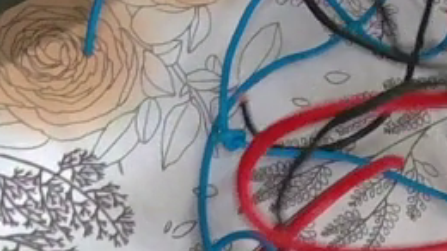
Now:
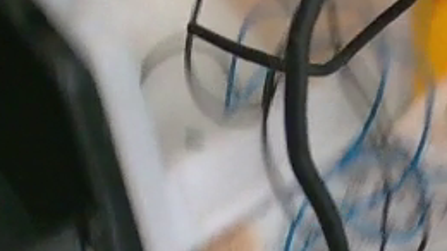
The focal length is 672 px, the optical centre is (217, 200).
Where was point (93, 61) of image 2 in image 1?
out of view
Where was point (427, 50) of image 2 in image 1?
out of view
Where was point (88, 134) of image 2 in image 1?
out of view
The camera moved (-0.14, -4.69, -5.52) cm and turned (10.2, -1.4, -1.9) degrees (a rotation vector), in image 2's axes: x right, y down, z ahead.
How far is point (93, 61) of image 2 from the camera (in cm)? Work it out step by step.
Same point in image 1: out of view, so can't triangulate
Estimated depth ≈ 15.6 cm
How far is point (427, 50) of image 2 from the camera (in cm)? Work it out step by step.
Same point in image 1: out of view, so can't triangulate
Estimated depth ≈ 23.9 cm
